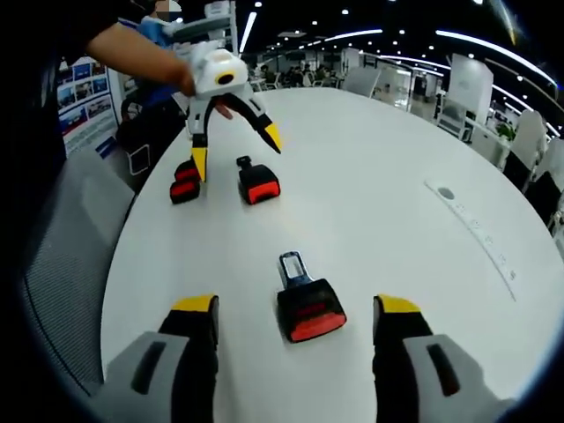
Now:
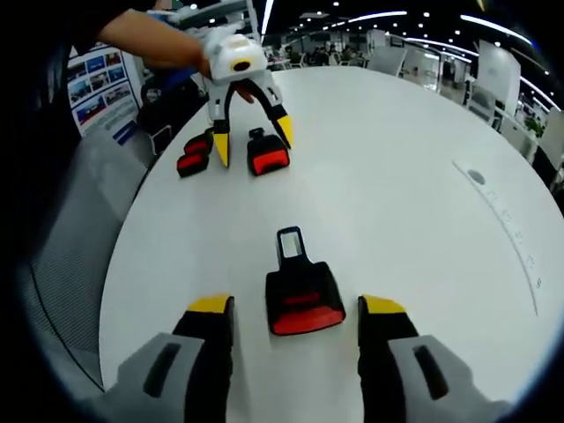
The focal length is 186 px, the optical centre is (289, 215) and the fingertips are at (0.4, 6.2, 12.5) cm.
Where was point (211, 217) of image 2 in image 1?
[209, 243]
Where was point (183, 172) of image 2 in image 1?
[176, 199]
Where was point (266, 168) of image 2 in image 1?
[259, 198]
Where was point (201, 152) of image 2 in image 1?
[192, 180]
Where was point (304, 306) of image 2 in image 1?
[313, 314]
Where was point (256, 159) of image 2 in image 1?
[251, 190]
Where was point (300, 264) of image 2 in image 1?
[303, 282]
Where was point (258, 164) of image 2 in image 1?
[252, 194]
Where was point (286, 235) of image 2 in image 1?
[288, 259]
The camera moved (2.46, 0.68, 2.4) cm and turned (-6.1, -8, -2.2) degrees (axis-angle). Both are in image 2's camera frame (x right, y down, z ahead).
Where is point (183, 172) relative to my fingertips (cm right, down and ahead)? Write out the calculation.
Same point in image 1: (176, 199)
Lens distortion: significant, but it mostly cancels in the depth
Corrected for the turn = (176, 199) rotated by (6.1, 8, 2.2) degrees = (209, 177)
Shift in x = 209 − 183 = 26 px
Pixels from centre = 209 − 289 = -80 px
Depth = (focal length × move right − pixels from centre × move ahead) / shift = (186 × 2.46 − (-80) × 2.4) / 26 = (457.56 − (-192)) / 26 = 649.56 / 26 = 25.0 cm
Right of the camera ≈ -16.4 cm
Down from the camera ≈ -6.7 cm
From the fingertips = (right, down, depth) − fingertips = (-16.4, -6.7, 25.0) − (0.4, 6.2, 12.5) = (-16.8, -12.9, 12.5) cm
Between the fingers? no
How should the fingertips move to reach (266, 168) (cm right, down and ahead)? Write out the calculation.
Same point in image 1: (259, 198)
Lens distortion: small
Corrected for the turn = (259, 198) rotated by (6.1, 8, 2.2) degrees = (286, 177)
Shift in x = 286 − 266 = 20 px
Pixels from centre = 286 − 289 = -3 px
Depth = (focal length × move right − pixels from centre × move ahead) / shift = (186 × 2.46 − (-3) × 2.4) / 20 = (457.56 − (-7.2)) / 20 = 464.76 / 20 = 23.2 cm
Right of the camera = (x − centre x) × depth / focal length = (266 − 289) × 23.2 / 186 = -2.9 cm
Down from the camera = (y − centre y) × depth / focal length = (168 − 215) × 23.2 / 186 = -5.9 cm
From the fingertips = (right, down, depth) − fingertips = (-2.9, -5.9, 23.2) − (0.4, 6.2, 12.5) = (-3.3, -12.1, 10.7) cm
Between the fingers? no
